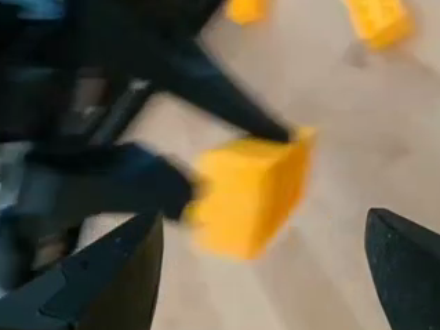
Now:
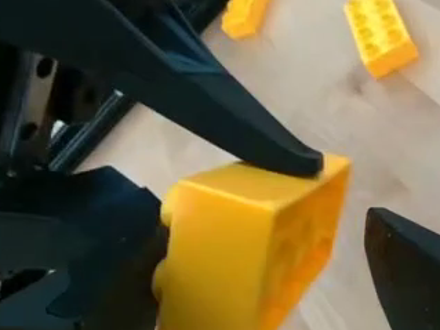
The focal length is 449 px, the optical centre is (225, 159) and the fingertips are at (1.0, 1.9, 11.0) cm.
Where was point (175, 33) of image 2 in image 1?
[193, 45]
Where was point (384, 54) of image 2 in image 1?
[381, 28]
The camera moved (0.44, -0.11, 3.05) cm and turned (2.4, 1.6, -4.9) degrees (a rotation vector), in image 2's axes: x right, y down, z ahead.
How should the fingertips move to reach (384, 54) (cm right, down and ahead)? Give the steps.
Match in image 1: (381, 28)
Lens distortion: small
Corrected for the turn = (381, 28) rotated by (-2.4, -1.6, 4.9) degrees = (375, 62)
Disparity in x = 375 - 384 = -9 px, too small to triangulate
Depth: about 28.4 cm
Right of the camera = (x - centre x) * depth / focal length = (384 - 225) * 28.4 / 449 = 10.1 cm
Down from the camera = (y - centre y) * depth / focal length = (54 - 159) * 28.4 / 449 = -6.6 cm
Offset = (right, down, depth) - fingertips = (10.1, -6.6, 28.4) - (1.0, 1.9, 11.0) = (9.1, -8.5, 17.4) cm
Would closing now pinch that exact spot? no
